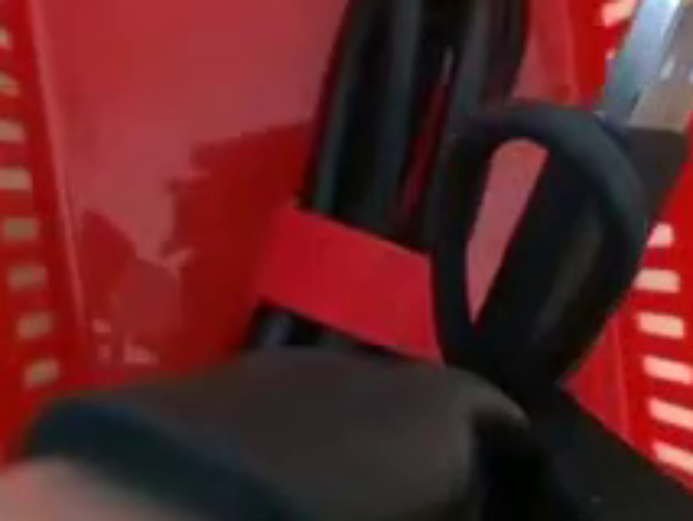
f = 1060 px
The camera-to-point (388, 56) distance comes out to 14.5 centimeters.
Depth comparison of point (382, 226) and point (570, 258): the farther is point (382, 226).
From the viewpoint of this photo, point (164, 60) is 16.8 centimeters away.
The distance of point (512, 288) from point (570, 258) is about 0.6 centimeters.
